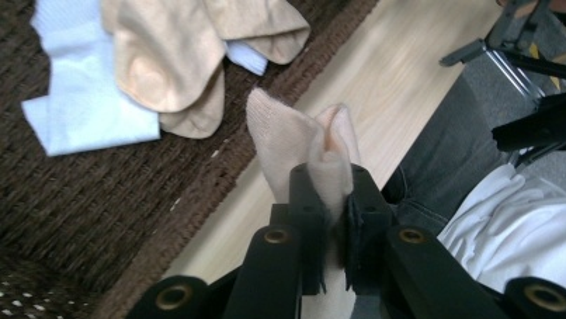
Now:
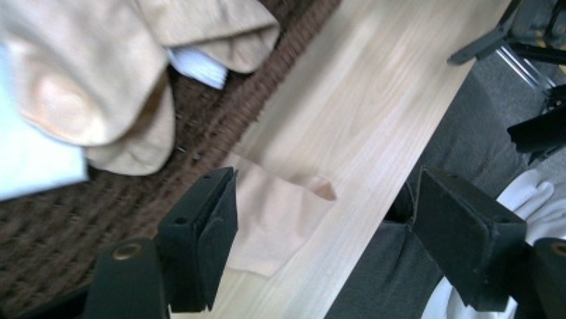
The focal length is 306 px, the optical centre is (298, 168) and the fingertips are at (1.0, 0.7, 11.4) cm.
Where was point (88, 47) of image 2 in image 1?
[176, 37]
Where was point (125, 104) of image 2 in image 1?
[197, 82]
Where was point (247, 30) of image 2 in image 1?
[287, 31]
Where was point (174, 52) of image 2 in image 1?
[228, 45]
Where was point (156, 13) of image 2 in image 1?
[217, 13]
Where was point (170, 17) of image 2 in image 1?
[228, 17]
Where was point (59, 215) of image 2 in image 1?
[135, 165]
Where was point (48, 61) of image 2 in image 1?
[142, 46]
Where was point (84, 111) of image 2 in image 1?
[163, 85]
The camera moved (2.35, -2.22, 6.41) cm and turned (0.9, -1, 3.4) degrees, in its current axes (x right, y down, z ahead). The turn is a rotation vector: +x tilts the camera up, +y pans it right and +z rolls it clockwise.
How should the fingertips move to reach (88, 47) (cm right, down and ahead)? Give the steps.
Match in image 1: (176, 37)
Lens distortion: small
With the camera's turn undone = (176, 37) rotated by (-0.9, 1, -3.4) degrees = (176, 51)
Parallax in x = 176 - 88 = 88 px
Pixels from centre = 176 - 298 = -122 px
Depth = (focal length * move right - pixels from centre * move ahead) / parallax = (306 * 2.35 - (-122) * 6.41) / 88 = (719.1 - (-782.02)) / 88 = 1501.12 / 88 = 17.1 cm
Right of the camera: about -11.9 cm
Down from the camera: about -6.8 cm
From the fingertips = (right, down, depth) - fingertips = (-11.9, -6.8, 17.1) - (1.0, 0.7, 11.4) = (-12.9, -7.5, 5.7) cm
If I closed now, would that point be between the fingertips? no
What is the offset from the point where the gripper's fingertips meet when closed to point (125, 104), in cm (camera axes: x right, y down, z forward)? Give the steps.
Match in image 1: (197, 82)
Lens distortion: small
With the camera's turn undone = (197, 82) rotated by (-0.9, 1, -3.4) degrees = (199, 94)
Parallax in x = 199 - 125 = 74 px
Pixels from centre = 199 - 298 = -99 px
Depth = (focal length * move right - pixels from centre * move ahead) / parallax = (306 * 2.35 - (-99) * 6.41) / 74 = (719.1 - (-634.59)) / 74 = 1353.69 / 74 = 18.3 cm
Right of the camera = (x - centre x) * depth / focal length = (125 - 298) * 18.3 / 306 = -10.3 cm
Down from the camera = (y - centre y) * depth / focal length = (104 - 168) * 18.3 / 306 = -3.8 cm
From the fingertips = (right, down, depth) - fingertips = (-10.3, -3.8, 18.3) - (1.0, 0.7, 11.4) = (-11.3, -4.5, 6.9) cm
If I closed now, would that point be between the fingertips? no
